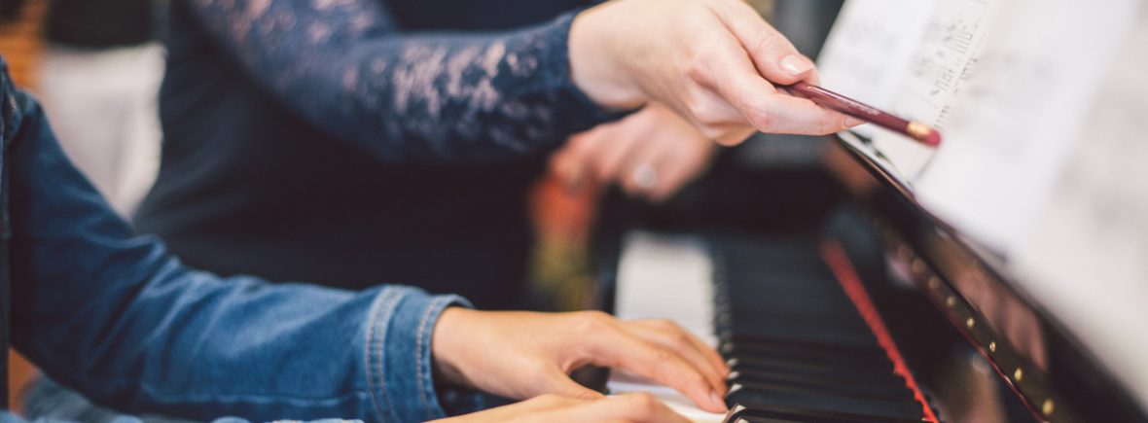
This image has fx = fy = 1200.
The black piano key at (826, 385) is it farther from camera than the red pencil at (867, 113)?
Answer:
Yes
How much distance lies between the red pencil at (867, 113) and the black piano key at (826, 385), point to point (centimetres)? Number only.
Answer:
17.3
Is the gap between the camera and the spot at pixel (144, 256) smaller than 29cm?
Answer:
No
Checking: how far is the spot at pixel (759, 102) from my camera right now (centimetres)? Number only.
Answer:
55.7
